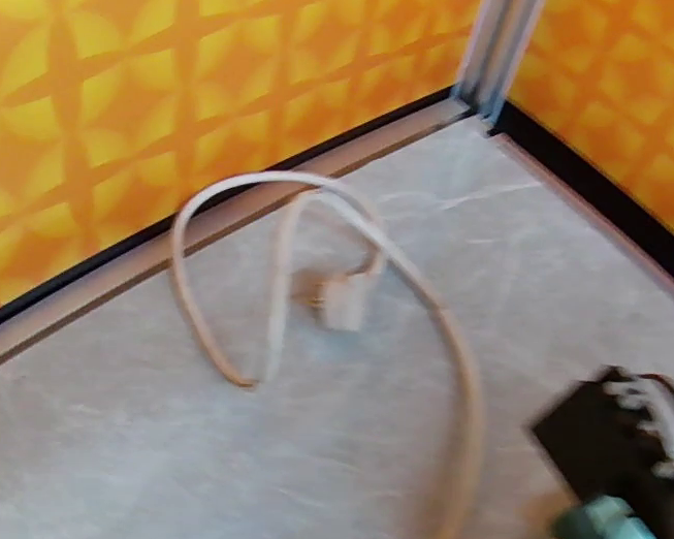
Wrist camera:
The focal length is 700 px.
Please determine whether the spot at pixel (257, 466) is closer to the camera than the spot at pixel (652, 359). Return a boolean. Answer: True
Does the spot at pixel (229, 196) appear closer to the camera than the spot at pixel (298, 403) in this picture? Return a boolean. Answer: False
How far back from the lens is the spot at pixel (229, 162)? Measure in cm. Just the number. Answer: 47.4
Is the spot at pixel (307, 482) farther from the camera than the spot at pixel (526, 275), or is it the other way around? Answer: spot at pixel (526, 275)
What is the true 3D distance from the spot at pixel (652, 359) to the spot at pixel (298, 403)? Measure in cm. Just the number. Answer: 25.5
